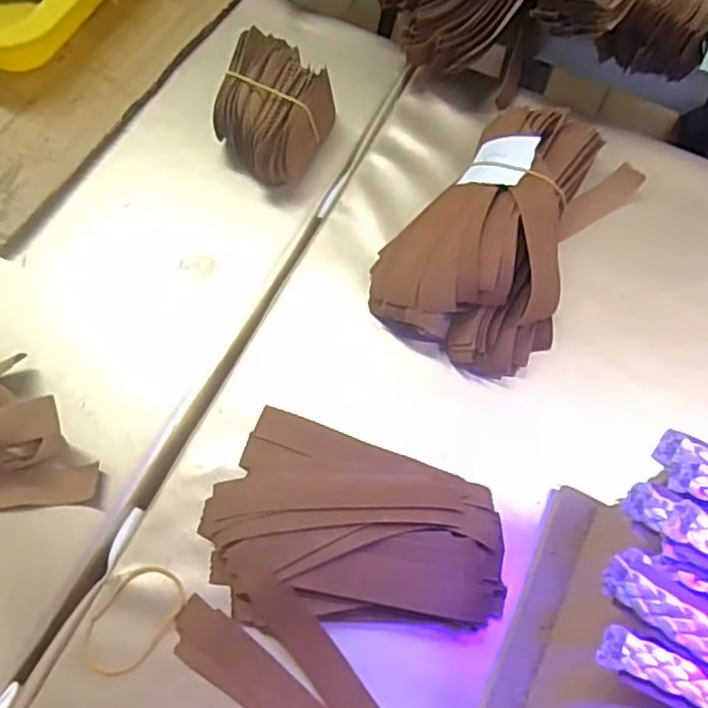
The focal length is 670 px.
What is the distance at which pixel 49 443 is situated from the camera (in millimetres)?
337

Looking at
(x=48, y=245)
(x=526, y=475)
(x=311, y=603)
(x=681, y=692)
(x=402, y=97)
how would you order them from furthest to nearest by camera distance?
(x=402, y=97), (x=48, y=245), (x=526, y=475), (x=311, y=603), (x=681, y=692)

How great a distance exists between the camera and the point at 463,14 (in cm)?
41.7

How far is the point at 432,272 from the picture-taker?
1.155 ft

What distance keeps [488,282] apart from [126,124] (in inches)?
10.03

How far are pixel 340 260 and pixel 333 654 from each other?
0.211 metres

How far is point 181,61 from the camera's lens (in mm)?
454

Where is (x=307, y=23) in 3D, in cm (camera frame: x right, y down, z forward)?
(-3.2, -23.3, 47.3)

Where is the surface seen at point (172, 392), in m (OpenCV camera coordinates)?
(-0.100, 0.021, 0.370)

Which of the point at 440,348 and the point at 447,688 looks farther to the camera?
the point at 440,348

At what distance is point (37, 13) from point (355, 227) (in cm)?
23.5

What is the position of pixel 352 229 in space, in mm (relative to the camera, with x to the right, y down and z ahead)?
(-1, -75, 404)

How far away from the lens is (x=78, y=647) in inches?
12.34

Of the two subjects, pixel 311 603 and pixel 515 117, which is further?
pixel 515 117

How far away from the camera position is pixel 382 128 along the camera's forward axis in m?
0.434

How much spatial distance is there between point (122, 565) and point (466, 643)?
0.556 feet

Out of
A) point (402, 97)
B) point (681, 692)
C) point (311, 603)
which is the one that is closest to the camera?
point (681, 692)

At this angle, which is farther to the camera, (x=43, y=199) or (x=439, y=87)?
(x=439, y=87)

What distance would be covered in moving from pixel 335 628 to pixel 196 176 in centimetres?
27.8

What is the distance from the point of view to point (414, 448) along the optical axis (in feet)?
1.161

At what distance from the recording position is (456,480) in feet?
1.121

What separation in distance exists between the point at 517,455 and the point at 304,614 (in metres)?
0.136

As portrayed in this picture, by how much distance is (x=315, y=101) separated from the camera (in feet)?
1.320
